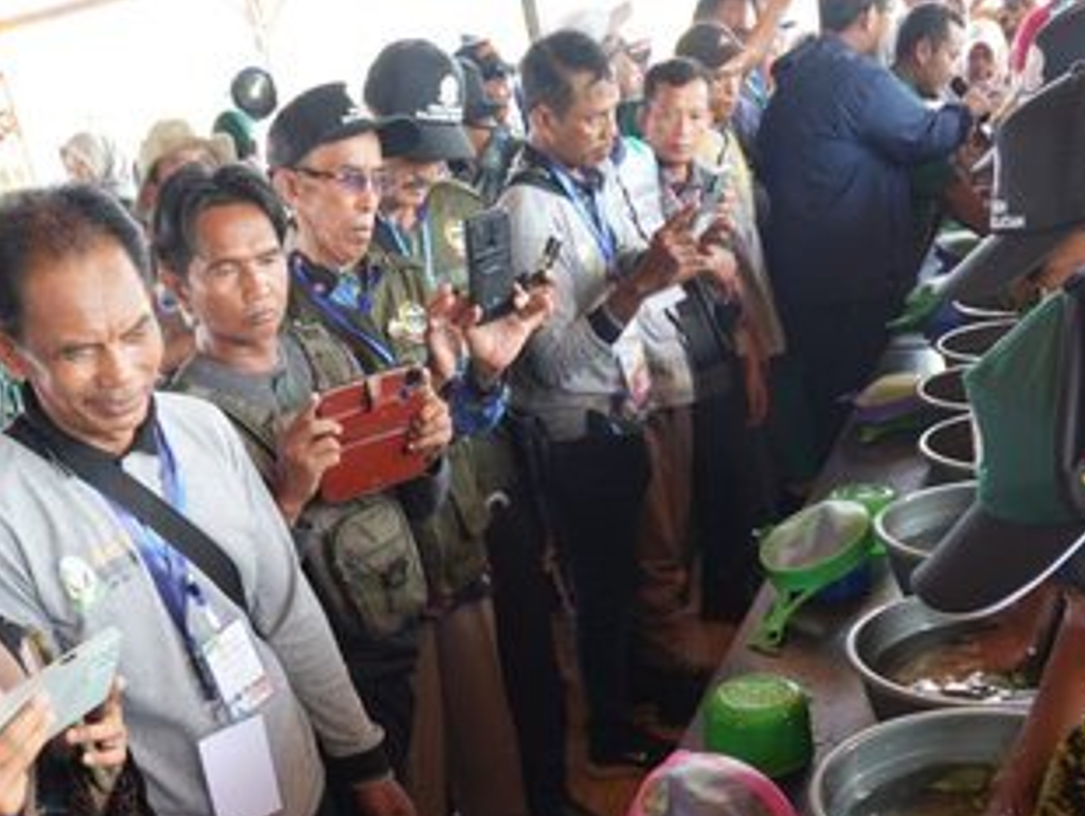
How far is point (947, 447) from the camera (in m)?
2.26
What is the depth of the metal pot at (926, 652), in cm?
176.1
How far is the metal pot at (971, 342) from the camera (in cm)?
279.9
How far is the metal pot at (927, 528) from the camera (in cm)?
194.3
